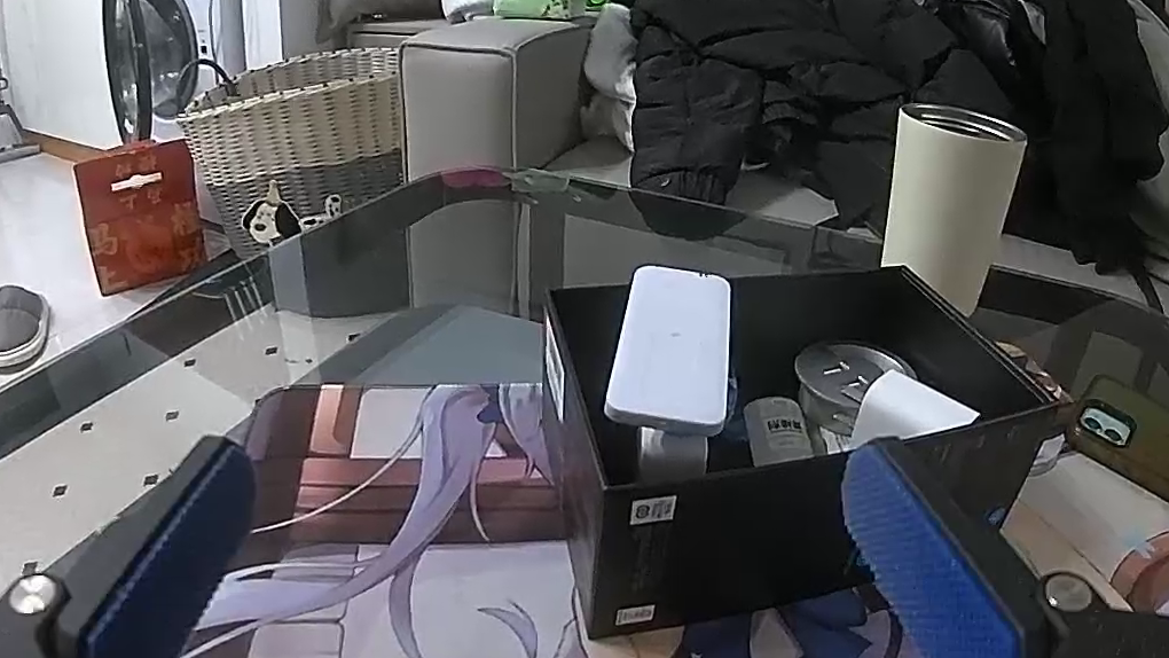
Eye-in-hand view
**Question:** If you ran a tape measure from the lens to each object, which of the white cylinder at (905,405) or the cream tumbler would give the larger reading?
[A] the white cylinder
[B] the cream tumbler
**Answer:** [B] the cream tumbler

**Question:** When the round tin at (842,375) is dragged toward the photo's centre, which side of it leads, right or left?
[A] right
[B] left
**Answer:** [B] left

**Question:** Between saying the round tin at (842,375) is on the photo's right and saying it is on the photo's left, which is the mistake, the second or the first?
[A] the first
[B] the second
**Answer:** [B] the second

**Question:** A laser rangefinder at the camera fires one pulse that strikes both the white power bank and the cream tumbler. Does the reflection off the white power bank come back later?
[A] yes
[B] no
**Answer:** [B] no

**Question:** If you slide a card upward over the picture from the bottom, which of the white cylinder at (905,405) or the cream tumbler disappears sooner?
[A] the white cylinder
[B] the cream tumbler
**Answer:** [A] the white cylinder

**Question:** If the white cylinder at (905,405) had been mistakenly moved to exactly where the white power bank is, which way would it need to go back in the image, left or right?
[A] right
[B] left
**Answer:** [A] right

